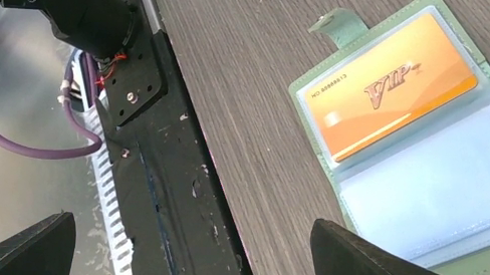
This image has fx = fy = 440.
<question>If this picture were projected onto a translucent screen, which side would the orange card at (409, 74) be on for someone watching from behind it: left or right?</question>
<answer>left</answer>
<question>Relative to the gripper in the camera image, which side does the orange card at (409, 74) leave unoccupied, right or left?</question>
<answer>left</answer>
